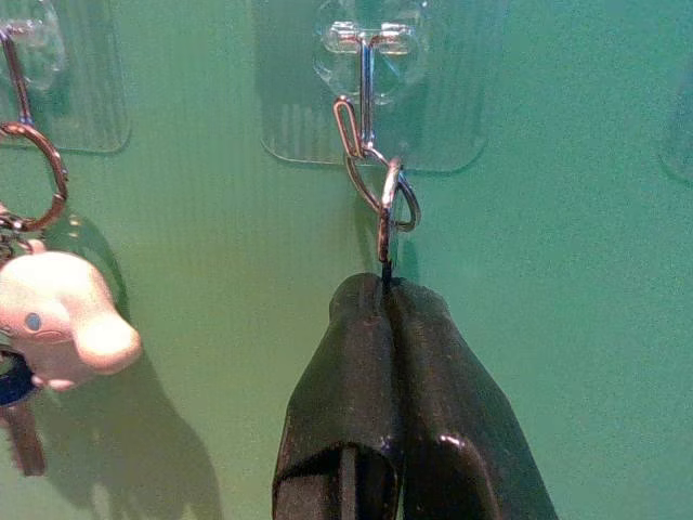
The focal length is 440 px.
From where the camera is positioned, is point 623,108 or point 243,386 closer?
point 623,108

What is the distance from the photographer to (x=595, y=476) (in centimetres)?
13.9

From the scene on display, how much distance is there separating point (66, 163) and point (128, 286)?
0.041 metres

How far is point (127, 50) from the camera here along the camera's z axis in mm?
112

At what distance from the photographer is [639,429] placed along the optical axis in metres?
0.130

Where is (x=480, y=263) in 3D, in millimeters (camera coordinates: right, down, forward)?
(34, 1, 117)

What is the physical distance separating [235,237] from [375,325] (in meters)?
0.066

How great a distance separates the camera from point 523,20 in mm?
94

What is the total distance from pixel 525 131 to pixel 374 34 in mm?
41

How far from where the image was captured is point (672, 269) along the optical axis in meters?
0.110

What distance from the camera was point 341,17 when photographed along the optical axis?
0.100 meters

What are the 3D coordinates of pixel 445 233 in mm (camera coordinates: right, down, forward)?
(25, -7, 115)

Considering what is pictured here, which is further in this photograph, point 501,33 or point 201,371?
point 201,371

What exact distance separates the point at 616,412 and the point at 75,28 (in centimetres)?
18.2

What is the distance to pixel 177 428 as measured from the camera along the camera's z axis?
0.537 ft

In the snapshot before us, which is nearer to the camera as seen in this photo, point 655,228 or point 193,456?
point 655,228

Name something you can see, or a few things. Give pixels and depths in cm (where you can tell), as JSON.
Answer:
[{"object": "clear stick-on hook", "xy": [368, 65]}, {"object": "silver key ring", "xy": [395, 207]}, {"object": "pale charm", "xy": [60, 319], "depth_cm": 12.4}]

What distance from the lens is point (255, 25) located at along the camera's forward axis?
10.3cm
